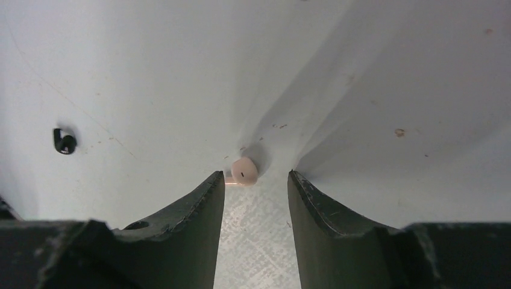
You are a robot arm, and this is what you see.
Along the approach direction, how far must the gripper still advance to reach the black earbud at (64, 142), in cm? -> 7.1 cm
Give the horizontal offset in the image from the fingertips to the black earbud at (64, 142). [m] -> left: 0.178 m
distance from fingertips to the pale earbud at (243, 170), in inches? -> 0.5 in
